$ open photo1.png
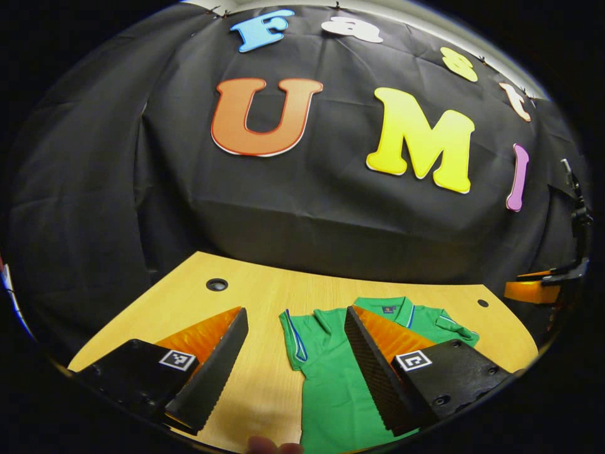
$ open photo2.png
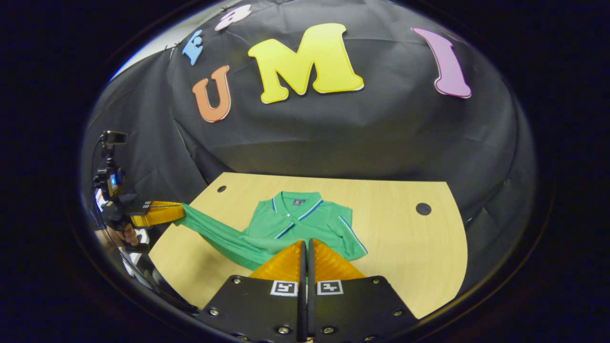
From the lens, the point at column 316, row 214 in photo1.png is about 50.0 centimetres away.
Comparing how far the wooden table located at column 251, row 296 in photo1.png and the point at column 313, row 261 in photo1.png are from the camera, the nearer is the wooden table located at column 251, row 296 in photo1.png.
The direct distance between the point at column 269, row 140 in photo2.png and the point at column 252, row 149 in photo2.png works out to 11.4 centimetres.
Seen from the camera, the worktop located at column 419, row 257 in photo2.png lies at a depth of 24.5 centimetres.
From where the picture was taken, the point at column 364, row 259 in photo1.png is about 52.3 centimetres away.
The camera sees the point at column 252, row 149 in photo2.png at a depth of 63.2 centimetres.
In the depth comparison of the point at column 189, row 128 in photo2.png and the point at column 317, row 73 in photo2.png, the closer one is the point at column 317, row 73 in photo2.png.
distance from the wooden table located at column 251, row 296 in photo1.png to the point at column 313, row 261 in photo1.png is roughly 20.9 centimetres
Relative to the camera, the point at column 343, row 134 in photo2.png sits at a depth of 45.3 centimetres.
